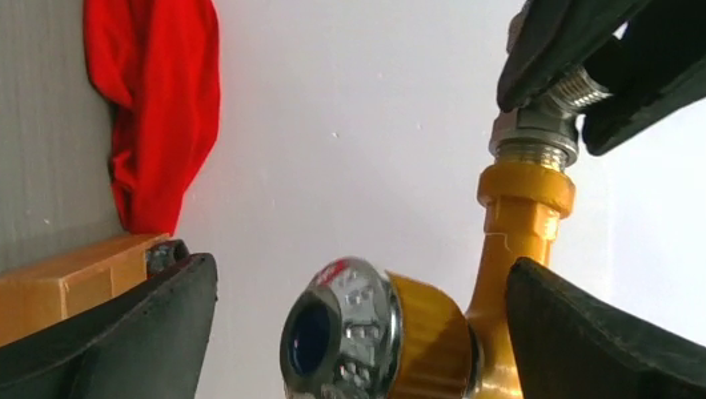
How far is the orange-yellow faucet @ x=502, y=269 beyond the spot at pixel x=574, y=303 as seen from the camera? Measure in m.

0.042

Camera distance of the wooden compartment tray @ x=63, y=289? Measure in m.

0.359

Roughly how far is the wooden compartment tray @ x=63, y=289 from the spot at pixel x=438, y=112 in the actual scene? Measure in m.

0.463

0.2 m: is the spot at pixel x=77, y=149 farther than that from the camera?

yes

